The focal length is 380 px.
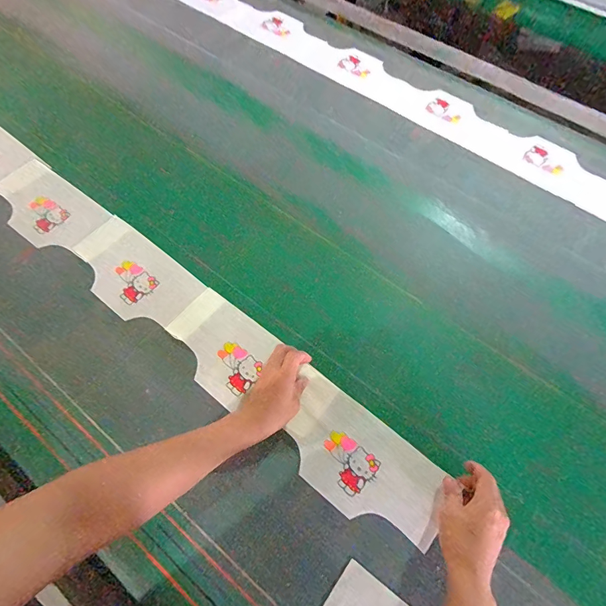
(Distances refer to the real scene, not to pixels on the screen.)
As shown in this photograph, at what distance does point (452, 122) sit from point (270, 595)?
3.153 ft

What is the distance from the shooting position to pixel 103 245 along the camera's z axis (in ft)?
2.35

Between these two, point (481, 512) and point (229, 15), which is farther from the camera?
point (229, 15)

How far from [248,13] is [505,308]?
1072mm

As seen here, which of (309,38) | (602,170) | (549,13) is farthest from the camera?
(549,13)

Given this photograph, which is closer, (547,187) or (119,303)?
(119,303)

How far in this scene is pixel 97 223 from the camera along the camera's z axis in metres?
0.74

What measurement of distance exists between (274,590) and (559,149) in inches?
39.25

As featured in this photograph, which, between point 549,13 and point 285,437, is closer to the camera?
point 285,437

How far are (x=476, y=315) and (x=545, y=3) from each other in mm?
1169

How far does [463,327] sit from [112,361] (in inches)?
27.82

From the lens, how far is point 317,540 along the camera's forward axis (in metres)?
0.49

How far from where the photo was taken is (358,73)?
37.33 inches

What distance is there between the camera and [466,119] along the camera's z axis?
0.89 metres

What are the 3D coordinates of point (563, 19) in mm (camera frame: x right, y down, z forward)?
(847, -914, 1299)

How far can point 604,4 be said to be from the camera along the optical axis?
1.23m

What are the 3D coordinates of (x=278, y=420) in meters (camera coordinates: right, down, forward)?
(-0.035, 0.164, 0.512)

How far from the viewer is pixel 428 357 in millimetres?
862

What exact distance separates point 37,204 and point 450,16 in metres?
1.56

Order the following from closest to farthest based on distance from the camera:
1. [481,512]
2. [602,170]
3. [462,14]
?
[481,512], [602,170], [462,14]

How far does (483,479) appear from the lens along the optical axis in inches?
18.21

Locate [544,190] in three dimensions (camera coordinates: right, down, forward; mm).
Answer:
(490, -225, 787)

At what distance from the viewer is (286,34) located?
41.35 inches
